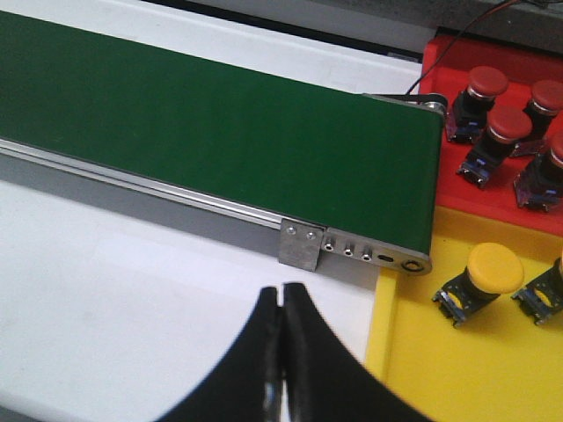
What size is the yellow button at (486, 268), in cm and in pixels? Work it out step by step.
Physical span ≈ 3.7 cm
Edges: (467, 268), (522, 268)
Apparent span = 522 - 467 = 55 px
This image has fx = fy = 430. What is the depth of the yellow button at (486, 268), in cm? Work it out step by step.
Depth = focal length × physical span / apparent span = 430 × 3.7 / 55 = 28.9 cm
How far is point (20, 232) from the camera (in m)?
0.38
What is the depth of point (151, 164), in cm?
34.4
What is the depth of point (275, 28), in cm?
57.1
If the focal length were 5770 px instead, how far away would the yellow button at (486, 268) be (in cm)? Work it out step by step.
Depth = focal length × physical span / apparent span = 5770 × 3.7 / 55 = 388.2 cm
